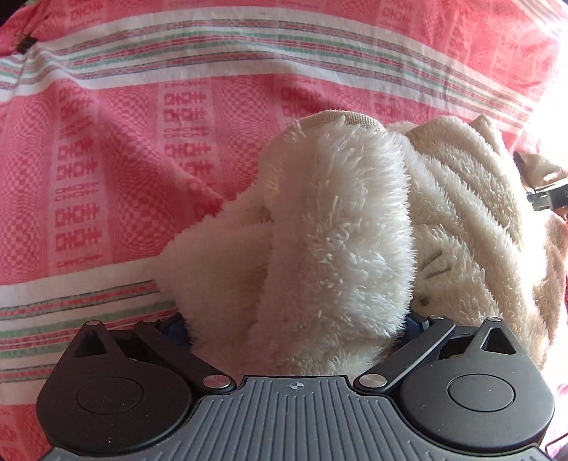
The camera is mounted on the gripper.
I want to know how far the point at 215,146 is from the camera.
(1) 96 millimeters
(2) 198 millimeters

2

Which is further into the scene, the point at 108,338 or the point at 390,332?
(1) the point at 390,332
(2) the point at 108,338

1

depth of the point at 188,175
(1) 102 millimeters
(2) 174 millimeters
(3) 295 millimeters

2

how far past the point at 133,335 is the point at 174,66, depth-wise
(1) 347 millimeters
(2) 191 millimeters
(3) 58 millimeters
(4) 105 millimeters

4

How far is the point at 432,267 from where the picture was taken?
(1) 27 millimeters
(2) 45 millimeters
(3) 74 millimeters
(4) 123 millimeters

4

In three-dimensional space, how far apart are the point at 390,332 and the point at 432,267?
(1) 104 millimeters
(2) 49 millimeters

2

